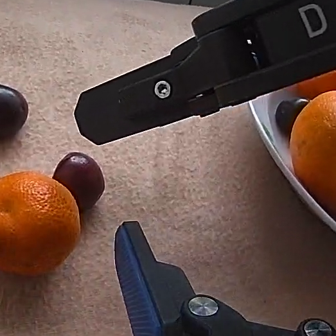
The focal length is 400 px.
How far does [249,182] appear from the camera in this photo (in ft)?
0.69

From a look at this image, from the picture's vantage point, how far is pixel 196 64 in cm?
9.0

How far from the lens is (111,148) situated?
0.617 ft

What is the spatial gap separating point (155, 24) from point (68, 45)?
8.3 cm

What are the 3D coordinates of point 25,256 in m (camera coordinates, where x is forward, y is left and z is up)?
(0.117, 0.044, -0.029)

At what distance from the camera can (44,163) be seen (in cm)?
16.8

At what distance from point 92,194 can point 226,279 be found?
70 millimetres

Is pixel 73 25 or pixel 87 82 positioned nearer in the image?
pixel 87 82

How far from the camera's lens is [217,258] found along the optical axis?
174 mm

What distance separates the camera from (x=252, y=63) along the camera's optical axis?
0.08m

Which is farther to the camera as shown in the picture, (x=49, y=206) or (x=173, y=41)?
(x=173, y=41)

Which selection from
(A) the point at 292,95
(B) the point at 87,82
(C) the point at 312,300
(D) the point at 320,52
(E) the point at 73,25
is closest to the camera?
(D) the point at 320,52

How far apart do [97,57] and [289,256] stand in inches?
6.08

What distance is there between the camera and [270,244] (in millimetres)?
190

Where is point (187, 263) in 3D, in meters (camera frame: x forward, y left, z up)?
(0.166, -0.010, -0.040)

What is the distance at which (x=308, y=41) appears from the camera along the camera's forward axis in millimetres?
72

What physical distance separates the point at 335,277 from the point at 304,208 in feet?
0.14
